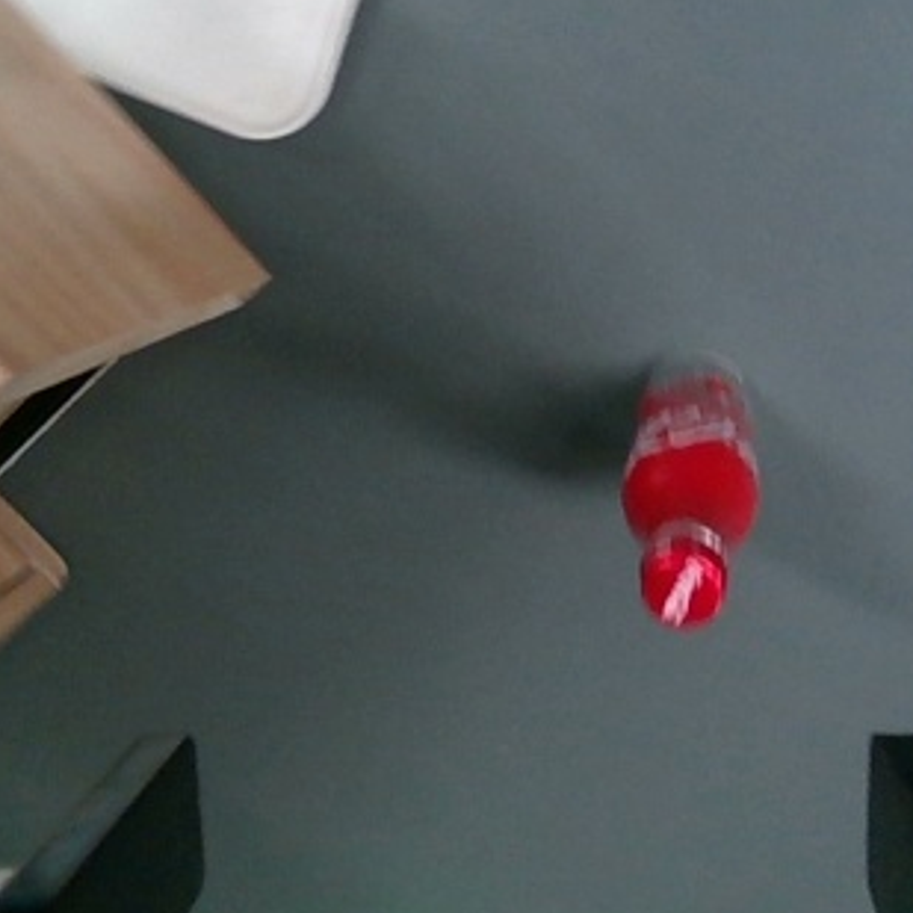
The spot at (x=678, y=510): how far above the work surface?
approximately 0.157 m
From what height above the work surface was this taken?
approximately 0.521 m
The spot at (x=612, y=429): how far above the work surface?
approximately 0.000 m
